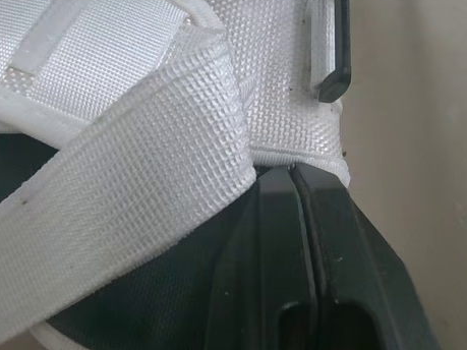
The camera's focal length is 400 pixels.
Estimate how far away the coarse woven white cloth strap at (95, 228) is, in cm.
7.3
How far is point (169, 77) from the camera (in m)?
0.07
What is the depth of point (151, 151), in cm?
6.8
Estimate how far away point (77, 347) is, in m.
0.08
